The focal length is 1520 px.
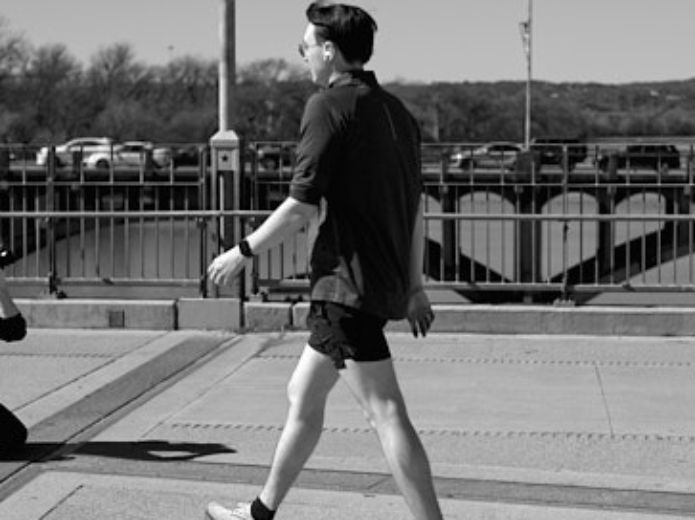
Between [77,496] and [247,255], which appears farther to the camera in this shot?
[77,496]

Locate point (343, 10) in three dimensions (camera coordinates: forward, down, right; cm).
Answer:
(545, -90, -1)

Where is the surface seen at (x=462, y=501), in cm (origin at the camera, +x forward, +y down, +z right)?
(672, 108, 51)

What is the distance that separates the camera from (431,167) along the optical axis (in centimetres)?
3437

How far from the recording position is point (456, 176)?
25.9m

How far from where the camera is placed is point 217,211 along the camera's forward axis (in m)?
13.0

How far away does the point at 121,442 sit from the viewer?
26.5 feet

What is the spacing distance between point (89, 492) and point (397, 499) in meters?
1.41

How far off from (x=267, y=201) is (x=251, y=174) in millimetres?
3300

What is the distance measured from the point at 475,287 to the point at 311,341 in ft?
28.0

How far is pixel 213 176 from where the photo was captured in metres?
13.3

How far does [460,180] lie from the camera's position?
1006 inches

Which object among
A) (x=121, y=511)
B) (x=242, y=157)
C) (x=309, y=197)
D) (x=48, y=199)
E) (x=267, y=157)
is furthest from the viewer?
(x=267, y=157)

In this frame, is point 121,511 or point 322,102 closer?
point 322,102

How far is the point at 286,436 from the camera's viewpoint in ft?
18.4

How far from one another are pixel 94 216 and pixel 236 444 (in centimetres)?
558

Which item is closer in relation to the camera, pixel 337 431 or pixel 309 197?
pixel 309 197

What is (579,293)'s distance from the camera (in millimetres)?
14112

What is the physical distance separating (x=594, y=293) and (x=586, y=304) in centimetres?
78

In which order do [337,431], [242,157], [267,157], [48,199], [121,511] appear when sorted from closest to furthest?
[121,511], [337,431], [242,157], [48,199], [267,157]

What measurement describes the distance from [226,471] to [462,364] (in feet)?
12.5

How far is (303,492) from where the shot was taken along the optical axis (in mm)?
6904

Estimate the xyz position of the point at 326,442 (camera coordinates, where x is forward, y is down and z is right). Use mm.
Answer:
(8153, 984, -113)
